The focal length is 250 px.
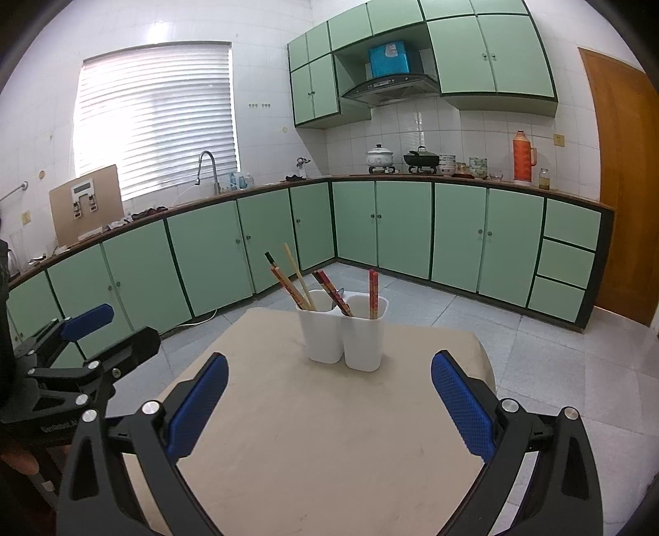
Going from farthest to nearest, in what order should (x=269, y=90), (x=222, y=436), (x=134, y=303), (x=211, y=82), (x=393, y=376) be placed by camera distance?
(x=269, y=90)
(x=211, y=82)
(x=134, y=303)
(x=393, y=376)
(x=222, y=436)

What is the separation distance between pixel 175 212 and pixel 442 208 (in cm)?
162.3

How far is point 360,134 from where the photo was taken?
2.22 m

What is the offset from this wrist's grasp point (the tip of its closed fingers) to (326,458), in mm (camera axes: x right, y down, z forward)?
(-6, 199, 148)

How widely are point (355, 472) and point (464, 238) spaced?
148.5 centimetres

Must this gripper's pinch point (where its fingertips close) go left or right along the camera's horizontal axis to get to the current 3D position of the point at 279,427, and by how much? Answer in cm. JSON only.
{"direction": "left", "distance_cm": 7.7}

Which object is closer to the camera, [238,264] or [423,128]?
[238,264]

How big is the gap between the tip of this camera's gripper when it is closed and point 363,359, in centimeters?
30.7

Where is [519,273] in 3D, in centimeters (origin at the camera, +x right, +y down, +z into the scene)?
(112.5, -4.0, 119.1)

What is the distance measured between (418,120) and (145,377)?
2.69 m

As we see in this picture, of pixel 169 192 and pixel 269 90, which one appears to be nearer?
pixel 169 192

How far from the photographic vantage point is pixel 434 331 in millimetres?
506

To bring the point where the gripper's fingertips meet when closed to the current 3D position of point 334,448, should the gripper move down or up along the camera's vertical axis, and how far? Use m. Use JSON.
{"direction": "down", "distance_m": 0.192}

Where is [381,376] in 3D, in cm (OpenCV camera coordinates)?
(8.9, 16.6, 41.2)

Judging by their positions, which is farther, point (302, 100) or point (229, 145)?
point (302, 100)

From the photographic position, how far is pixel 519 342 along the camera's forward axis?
3.446ft

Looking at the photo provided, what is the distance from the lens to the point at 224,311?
5.438 ft

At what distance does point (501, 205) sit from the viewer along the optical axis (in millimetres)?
1145

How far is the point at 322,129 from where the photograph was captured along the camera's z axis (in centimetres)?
244.3

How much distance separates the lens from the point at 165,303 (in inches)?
52.49

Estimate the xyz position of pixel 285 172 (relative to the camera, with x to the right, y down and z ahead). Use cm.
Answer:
(-43.7, -105.7, 228.5)

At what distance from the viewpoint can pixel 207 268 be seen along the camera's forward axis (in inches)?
58.18

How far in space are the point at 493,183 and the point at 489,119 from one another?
74.8 cm

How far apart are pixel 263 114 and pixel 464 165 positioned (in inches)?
70.81

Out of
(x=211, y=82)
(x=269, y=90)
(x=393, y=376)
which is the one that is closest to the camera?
(x=393, y=376)

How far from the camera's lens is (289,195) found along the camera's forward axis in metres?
1.80

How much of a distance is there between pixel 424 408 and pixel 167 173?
2.12m
